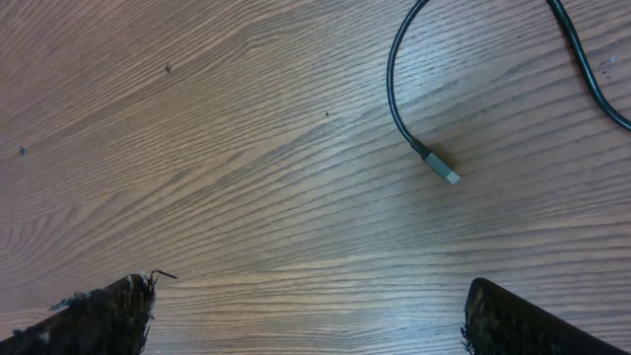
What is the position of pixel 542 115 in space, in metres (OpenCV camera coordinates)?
(0.160, -0.042, 0.220)

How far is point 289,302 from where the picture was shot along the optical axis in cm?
32.0

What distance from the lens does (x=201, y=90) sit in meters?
0.31

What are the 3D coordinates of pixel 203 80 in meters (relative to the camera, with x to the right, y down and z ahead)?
(-0.104, -0.091, 0.304)

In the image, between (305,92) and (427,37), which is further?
(305,92)

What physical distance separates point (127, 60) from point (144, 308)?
321 millimetres

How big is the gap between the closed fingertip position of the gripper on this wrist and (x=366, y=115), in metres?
0.19

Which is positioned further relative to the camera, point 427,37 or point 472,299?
point 427,37

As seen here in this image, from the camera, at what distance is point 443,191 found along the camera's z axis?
0.25m

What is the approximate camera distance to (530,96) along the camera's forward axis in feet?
0.72

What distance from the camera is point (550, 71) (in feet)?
0.70

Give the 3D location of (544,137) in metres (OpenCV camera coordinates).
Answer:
(0.163, -0.027, 0.222)

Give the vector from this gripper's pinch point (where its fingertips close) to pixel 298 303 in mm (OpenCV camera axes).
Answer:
(-14, 91, 222)

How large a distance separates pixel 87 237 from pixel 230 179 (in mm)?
235

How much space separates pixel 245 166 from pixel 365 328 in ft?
0.62

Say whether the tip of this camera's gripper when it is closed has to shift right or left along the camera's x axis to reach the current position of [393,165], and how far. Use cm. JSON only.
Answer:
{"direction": "right", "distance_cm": 6.6}

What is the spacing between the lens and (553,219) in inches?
9.05

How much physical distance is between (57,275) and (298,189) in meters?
0.39

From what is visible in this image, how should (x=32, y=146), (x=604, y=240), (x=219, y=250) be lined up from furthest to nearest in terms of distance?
(x=32, y=146) > (x=219, y=250) > (x=604, y=240)

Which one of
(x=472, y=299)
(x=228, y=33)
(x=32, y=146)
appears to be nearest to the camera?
(x=472, y=299)

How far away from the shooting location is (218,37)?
29.0cm

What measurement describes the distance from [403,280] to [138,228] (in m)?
0.30

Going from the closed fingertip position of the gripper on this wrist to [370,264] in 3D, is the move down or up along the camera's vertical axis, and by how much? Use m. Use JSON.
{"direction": "down", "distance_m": 0.044}

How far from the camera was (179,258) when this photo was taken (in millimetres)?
357

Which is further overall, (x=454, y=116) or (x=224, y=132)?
(x=224, y=132)

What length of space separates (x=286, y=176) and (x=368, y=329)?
16.2 centimetres

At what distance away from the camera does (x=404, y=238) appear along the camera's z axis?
0.27 metres
